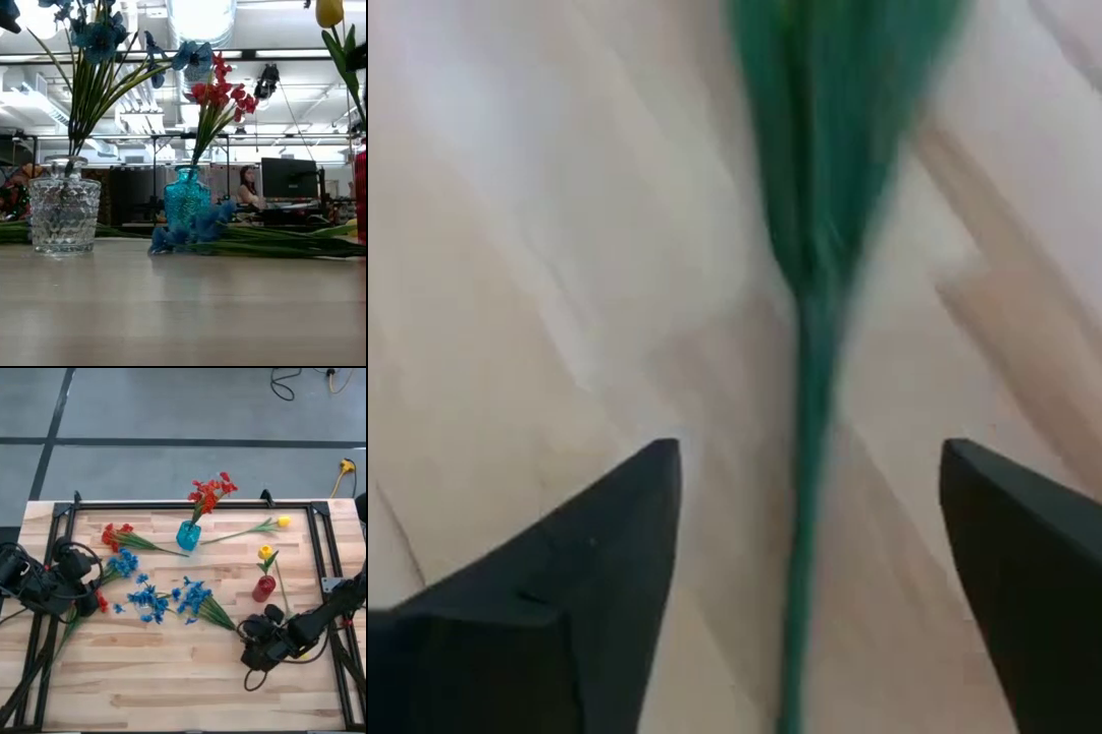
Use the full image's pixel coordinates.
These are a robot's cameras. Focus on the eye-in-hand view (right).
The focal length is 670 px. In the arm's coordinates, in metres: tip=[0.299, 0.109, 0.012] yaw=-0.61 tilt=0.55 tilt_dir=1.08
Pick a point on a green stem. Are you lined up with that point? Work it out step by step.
Green stem: pixel (809, 411)
Going straight down, the gripper lands at: (826, 474)
Offset right in the picture ≈ -0.004 m
Offset up in the picture ≈ 0.012 m
Picture right, in the arm's axes = (cos(yaw), sin(yaw)) = (cos(-0.61), sin(-0.61)) = (0.820, -0.573)
Picture up, in the arm's axes = (-sin(yaw), cos(yaw)) = (0.573, 0.820)
Move = offset right × picture right + offset up × picture up = -0.004 × (0.820, -0.573) + 0.012 × (0.573, 0.820) = (0.004, 0.012) m
Target = tip + move = (0.299, 0.109) + (0.004, 0.012) = (0.303, 0.121) m
Length of the move = √(0.004² + 0.012²) = 0.013 m
Lined up (within 0.02 m)? 0.013 < 0.02, so yes
